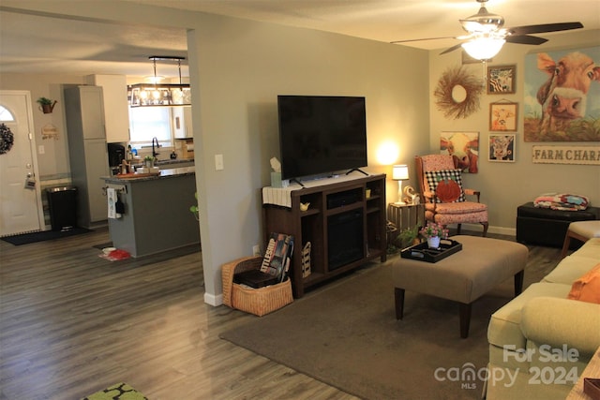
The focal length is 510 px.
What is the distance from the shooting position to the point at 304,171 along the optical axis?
4.47 metres

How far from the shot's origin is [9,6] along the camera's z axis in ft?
9.63

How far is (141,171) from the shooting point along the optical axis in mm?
6336

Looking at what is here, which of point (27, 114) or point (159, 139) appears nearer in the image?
point (27, 114)

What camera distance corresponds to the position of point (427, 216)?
19.7 ft

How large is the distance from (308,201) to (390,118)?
2068mm

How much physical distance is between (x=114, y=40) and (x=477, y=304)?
4052 mm

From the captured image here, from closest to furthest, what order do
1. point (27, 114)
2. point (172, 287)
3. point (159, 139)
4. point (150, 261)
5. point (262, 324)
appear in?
point (262, 324) → point (172, 287) → point (150, 261) → point (27, 114) → point (159, 139)

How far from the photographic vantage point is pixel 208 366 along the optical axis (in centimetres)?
320

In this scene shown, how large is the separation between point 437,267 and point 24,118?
21.6 ft

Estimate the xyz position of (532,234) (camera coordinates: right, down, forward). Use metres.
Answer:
(2.57, 0.38, 5.64)

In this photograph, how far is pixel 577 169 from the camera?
5770 millimetres

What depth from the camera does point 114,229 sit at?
20.3 feet

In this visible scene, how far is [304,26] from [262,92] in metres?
0.81

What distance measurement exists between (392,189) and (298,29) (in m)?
2.37

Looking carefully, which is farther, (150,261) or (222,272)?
(150,261)

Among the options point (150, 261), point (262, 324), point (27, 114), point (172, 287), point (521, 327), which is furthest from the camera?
point (27, 114)

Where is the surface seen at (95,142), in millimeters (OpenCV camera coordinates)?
(-3115, -870, 7746)

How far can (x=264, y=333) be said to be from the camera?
3639 mm

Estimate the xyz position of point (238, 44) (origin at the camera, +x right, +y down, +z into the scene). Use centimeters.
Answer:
(-51, -129, 422)

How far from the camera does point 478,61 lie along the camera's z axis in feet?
20.6

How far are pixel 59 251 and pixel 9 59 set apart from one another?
237 centimetres

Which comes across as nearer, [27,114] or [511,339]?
[511,339]
